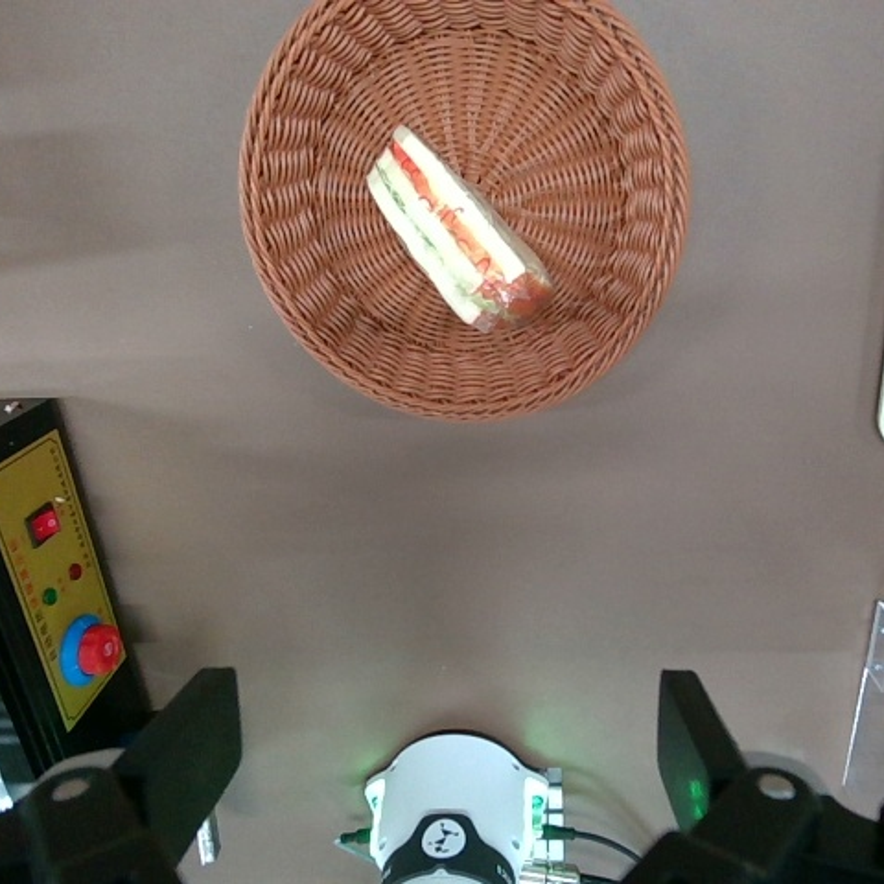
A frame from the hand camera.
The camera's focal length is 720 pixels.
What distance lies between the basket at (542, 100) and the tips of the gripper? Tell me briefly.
Roughly 16.8 in.
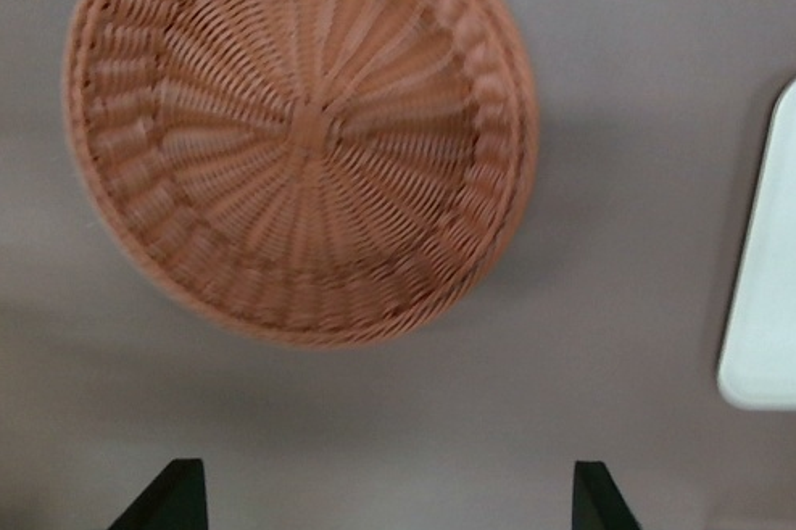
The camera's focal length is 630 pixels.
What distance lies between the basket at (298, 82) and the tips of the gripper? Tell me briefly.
Roughly 12.4 in.
